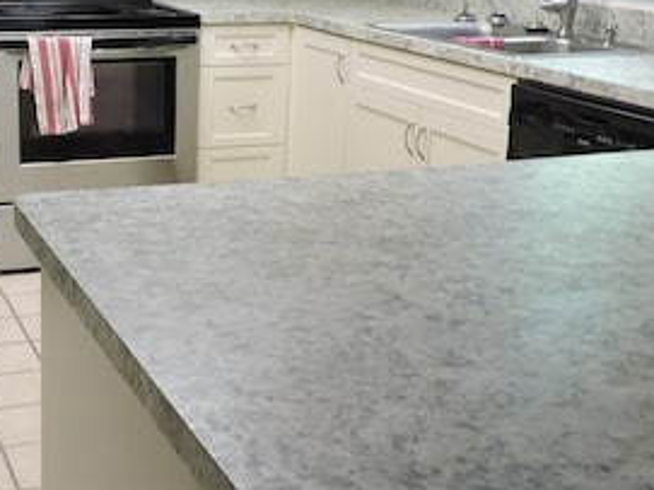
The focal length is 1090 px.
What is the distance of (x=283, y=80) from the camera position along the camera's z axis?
160 inches

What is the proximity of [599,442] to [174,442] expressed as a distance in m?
0.29

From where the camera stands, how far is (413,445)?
76 centimetres

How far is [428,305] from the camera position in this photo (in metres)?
1.03

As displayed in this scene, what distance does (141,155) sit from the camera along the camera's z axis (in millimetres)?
3856

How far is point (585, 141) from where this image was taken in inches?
106

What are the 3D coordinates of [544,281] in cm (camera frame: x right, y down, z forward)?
(21, 3, 112)

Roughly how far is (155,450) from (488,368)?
319 mm

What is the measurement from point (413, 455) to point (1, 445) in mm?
2024

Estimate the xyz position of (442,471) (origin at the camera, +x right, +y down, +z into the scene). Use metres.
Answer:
(0.07, 0.14, 0.73)

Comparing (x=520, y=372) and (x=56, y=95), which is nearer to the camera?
(x=520, y=372)

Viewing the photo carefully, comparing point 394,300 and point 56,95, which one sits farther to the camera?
point 56,95

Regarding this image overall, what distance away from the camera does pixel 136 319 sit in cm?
95

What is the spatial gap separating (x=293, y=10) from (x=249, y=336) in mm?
3262

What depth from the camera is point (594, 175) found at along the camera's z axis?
159 centimetres

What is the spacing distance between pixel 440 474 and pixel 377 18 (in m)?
3.35

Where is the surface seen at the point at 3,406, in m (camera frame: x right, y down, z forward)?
(-0.83, 0.42, 2.76)

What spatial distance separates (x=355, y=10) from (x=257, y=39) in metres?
0.45

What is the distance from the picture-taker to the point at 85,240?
118cm

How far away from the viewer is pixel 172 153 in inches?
154
